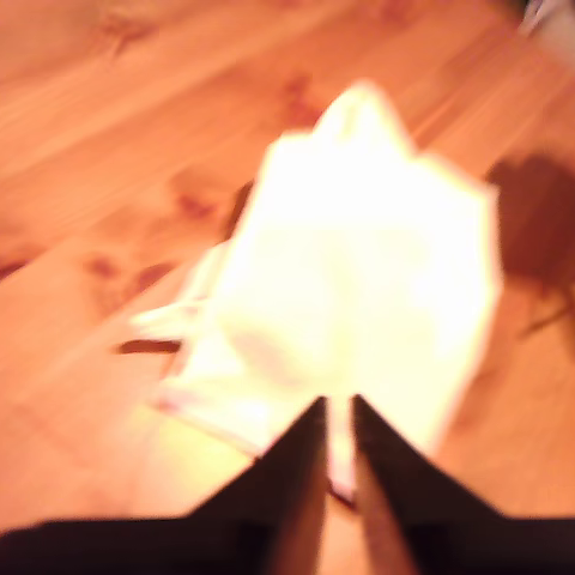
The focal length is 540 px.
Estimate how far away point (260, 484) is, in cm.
8.9
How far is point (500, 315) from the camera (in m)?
0.332
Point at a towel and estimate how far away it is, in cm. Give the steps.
Position in the image: (359, 289)
Endpoints: (237, 223), (461, 399)
Apparent size = √((461 − 237)² + (399 − 223)²) = 285 px
Physical size ≈ 15.5 cm
Depth = focal length × physical size ÷ apparent size = 540 × 15.5 ÷ 285 = 29.4 cm
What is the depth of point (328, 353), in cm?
27.8
